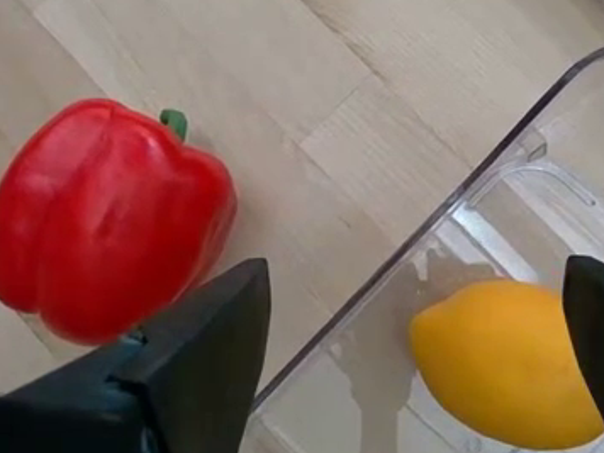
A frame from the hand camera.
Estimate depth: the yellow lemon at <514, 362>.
That's 17.7 centimeters.
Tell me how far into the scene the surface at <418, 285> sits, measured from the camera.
Somewhere near 23.4 centimeters.
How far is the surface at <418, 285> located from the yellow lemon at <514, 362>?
Estimated: 6.4 centimeters.
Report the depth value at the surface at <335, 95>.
Maybe 24.6 centimeters.
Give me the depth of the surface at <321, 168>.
Somewhere near 24.5 centimeters.
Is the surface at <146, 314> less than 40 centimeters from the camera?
yes
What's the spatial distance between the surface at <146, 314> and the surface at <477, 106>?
Straight line: 16.0 centimeters.
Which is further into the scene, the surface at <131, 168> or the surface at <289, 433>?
The surface at <289, 433>, by depth.
